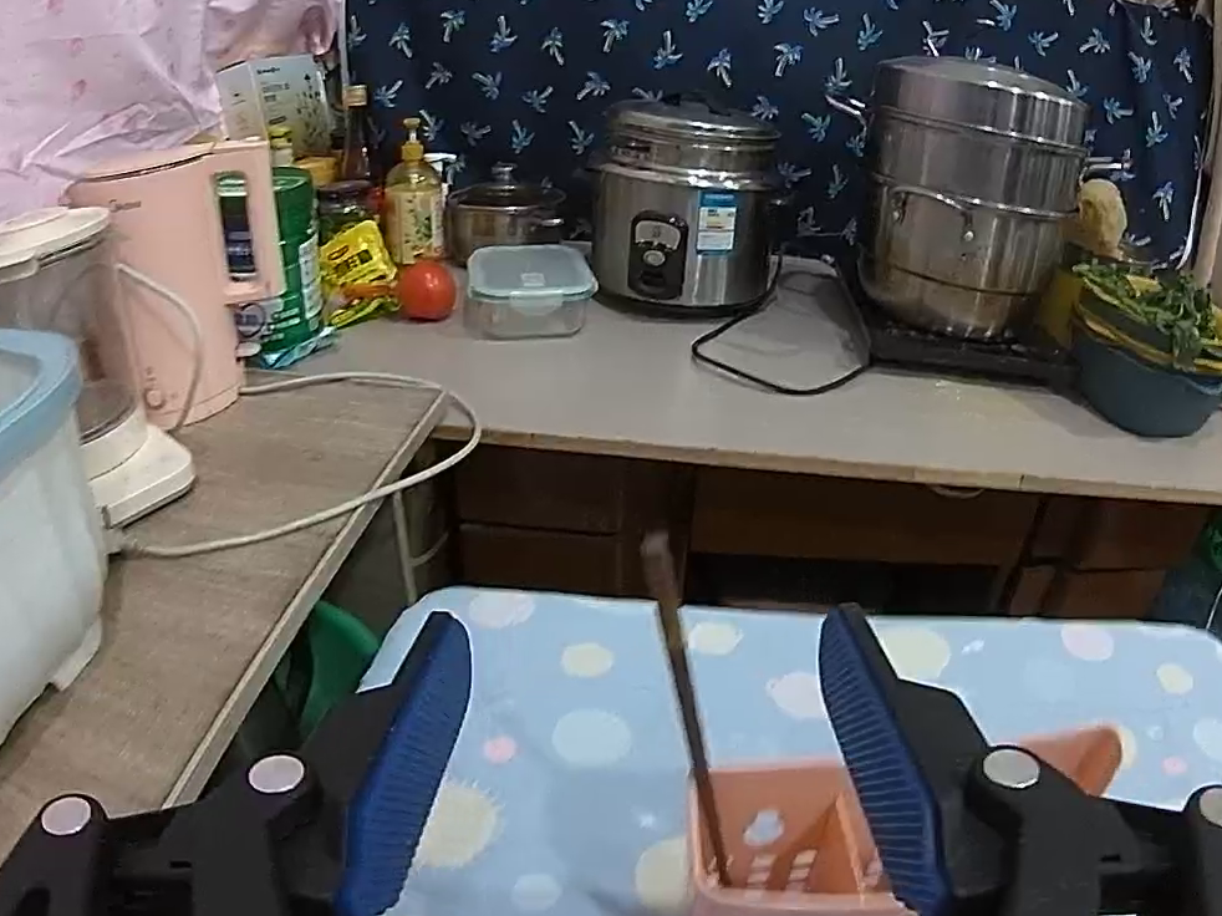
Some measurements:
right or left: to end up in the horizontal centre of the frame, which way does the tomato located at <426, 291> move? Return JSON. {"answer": "right"}
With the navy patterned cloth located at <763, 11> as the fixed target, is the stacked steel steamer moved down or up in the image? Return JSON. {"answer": "up"}
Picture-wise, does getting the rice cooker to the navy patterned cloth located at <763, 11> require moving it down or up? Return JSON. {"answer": "up"}
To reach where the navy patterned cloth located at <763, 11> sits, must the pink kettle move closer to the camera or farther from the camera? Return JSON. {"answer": "farther"}
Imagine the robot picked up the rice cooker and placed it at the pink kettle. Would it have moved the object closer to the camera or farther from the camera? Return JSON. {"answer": "closer"}
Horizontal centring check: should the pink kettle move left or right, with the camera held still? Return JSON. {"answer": "right"}
